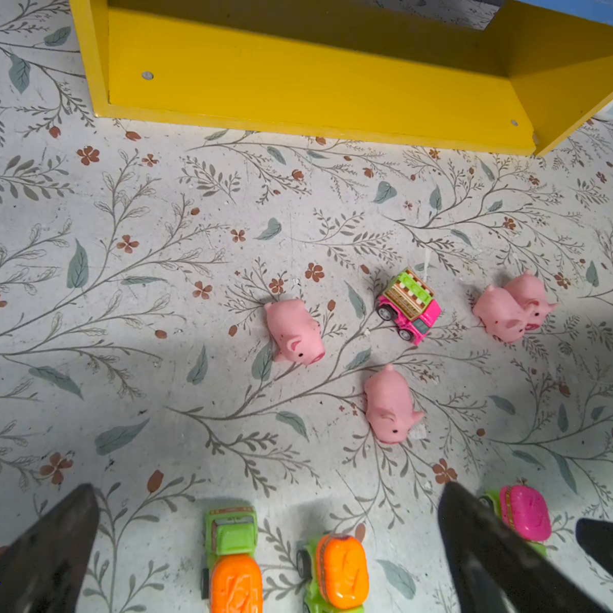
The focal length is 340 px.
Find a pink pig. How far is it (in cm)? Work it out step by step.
Pixel: (391, 416)
Endpoints: (367, 418), (410, 394)
Apparent size = √((410 − 367)² + (418 − 394)²) = 49 px
Real size ≈ 3.3 cm
Distance from the camera = focal length × real size / apparent size = 340 × 3.3 / 49 = 22.9 cm
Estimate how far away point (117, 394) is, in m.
0.214
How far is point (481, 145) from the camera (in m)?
0.393
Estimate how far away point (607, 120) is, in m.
0.499
